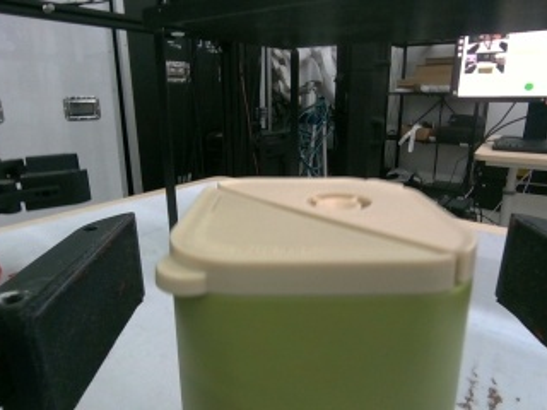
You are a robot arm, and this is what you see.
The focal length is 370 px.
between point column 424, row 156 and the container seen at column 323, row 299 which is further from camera Point column 424, row 156.
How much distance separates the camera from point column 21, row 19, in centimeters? Approximately 151.8 centimeters.
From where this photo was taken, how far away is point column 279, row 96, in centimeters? Approximately 265.5 centimeters.
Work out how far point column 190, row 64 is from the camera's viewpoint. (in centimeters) Approximately 197.8 centimeters.
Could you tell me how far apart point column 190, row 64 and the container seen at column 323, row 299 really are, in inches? Approximately 83.2 inches.
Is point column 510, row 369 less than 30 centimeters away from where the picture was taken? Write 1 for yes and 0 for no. 1
